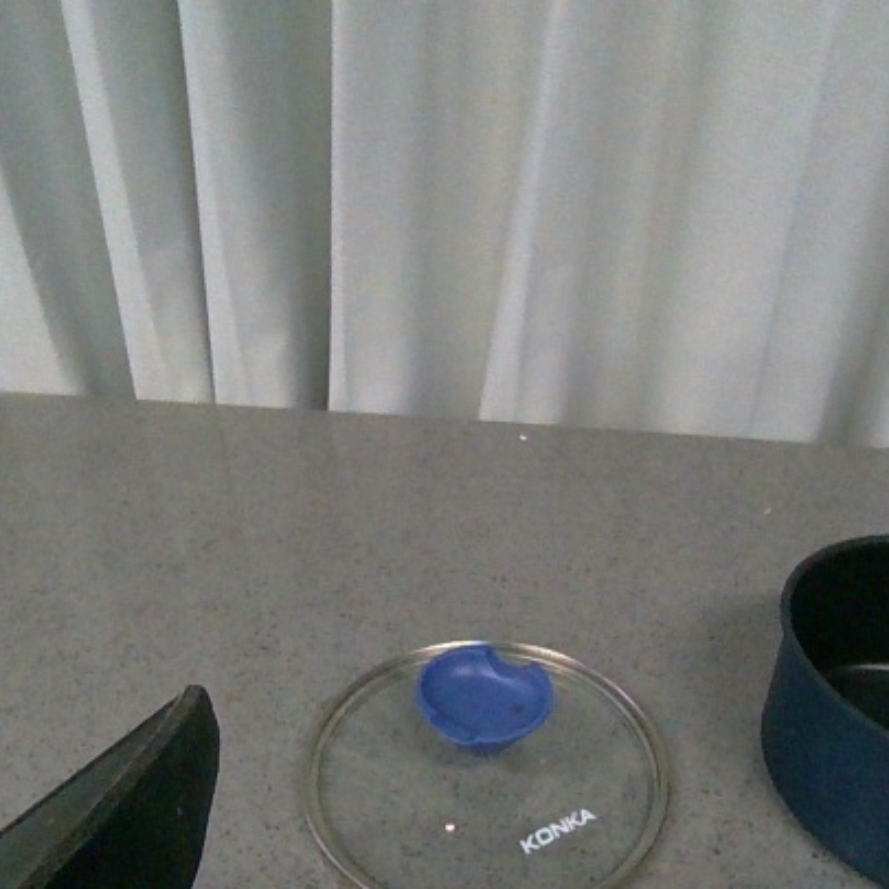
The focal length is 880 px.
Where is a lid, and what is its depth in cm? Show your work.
Position in the image: (468, 817)
Opposite edges: (308, 777), (668, 793)
Size in the image = √((668 - 308)² + (793 - 777)²) = 360 px
True size ≈ 16.5 cm
Distance from the camera = focal length × true size / size in the image = 880 × 16.5 / 360 = 40.3 cm
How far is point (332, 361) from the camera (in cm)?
71.8
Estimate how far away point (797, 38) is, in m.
0.553
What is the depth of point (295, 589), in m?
0.533
